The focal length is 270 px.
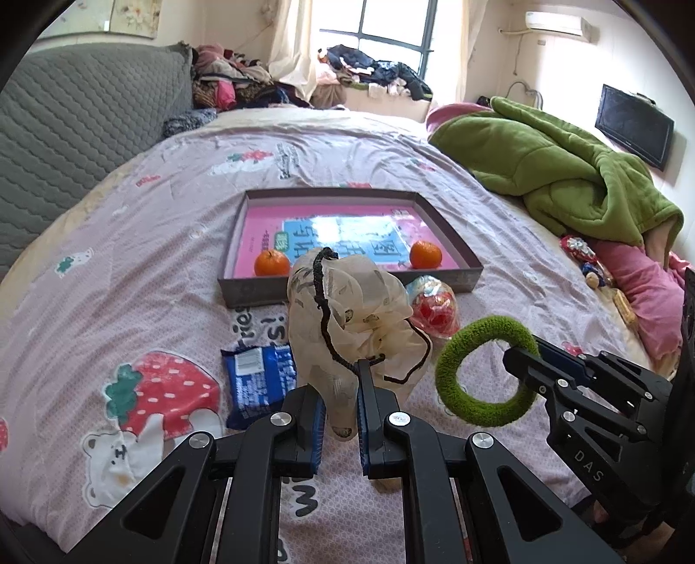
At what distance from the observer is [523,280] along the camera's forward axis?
0.339 m

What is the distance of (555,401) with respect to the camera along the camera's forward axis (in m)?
0.100

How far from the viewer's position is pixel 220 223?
0.359m

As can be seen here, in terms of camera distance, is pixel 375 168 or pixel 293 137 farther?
pixel 293 137

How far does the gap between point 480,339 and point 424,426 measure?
10.1 centimetres

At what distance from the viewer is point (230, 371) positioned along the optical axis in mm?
182

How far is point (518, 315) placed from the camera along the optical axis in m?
0.286

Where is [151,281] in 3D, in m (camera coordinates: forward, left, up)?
(0.262, 0.230, 0.019)

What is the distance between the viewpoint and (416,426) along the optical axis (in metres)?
0.074

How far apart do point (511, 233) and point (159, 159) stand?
91.4 cm

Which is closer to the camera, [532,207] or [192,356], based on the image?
[192,356]

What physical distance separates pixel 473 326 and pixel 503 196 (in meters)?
0.684

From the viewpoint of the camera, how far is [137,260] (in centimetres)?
28.2

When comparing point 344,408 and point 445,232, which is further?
point 445,232

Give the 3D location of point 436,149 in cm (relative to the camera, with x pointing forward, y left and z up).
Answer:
(75.8, -31.0, 49.5)

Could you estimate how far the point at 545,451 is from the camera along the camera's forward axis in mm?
166

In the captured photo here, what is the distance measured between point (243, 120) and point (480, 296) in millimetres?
1295

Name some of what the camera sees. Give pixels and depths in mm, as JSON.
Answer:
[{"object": "sheet", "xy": [130, 269], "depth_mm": 266}]
